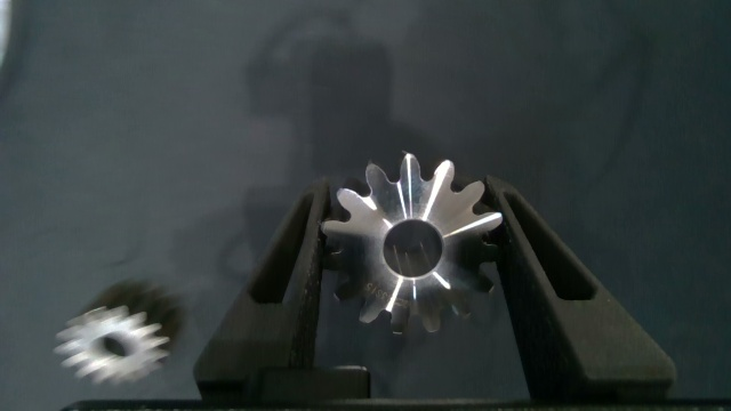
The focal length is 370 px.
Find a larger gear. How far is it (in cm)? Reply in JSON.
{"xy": [412, 247], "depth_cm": 10.0}
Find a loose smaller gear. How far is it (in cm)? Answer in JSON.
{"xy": [112, 341], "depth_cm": 16.7}
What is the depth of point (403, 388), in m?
0.226
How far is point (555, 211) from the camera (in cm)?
19.5
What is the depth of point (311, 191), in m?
0.106
